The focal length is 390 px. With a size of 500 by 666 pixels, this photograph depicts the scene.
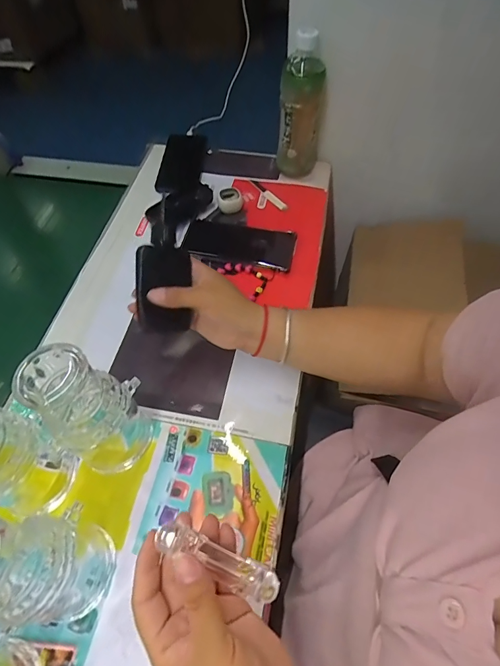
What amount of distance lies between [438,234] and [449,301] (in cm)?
12.3

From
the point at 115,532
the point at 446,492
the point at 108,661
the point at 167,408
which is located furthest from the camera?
the point at 167,408

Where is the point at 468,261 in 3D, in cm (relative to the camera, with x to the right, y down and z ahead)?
(39.2, -12.8, 70.3)

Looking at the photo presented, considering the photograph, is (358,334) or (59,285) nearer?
(358,334)

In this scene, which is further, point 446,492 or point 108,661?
point 108,661

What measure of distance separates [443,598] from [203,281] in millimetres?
329

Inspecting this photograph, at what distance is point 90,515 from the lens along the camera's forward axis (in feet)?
1.30

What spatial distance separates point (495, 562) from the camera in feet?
0.73

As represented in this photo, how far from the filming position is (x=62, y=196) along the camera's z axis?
82.4 cm

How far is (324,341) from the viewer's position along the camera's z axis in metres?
0.42

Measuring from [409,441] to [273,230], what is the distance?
1.167 ft

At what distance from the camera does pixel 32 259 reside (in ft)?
2.93

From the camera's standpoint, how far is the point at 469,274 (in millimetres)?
697

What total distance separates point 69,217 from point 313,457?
0.72m

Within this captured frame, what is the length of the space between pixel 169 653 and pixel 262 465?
0.656 feet

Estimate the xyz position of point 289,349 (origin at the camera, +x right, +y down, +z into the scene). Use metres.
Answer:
(0.044, 0.018, 0.431)

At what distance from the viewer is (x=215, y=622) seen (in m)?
0.23

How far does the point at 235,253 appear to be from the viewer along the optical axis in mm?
616

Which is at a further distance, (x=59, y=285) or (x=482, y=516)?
(x=59, y=285)

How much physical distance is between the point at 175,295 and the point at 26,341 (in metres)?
0.74

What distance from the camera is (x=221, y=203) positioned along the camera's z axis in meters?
0.62

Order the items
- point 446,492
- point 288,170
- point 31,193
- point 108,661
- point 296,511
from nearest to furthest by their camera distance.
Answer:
1. point 446,492
2. point 108,661
3. point 296,511
4. point 288,170
5. point 31,193

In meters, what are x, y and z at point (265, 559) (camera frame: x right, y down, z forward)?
(0.015, 0.215, 0.373)
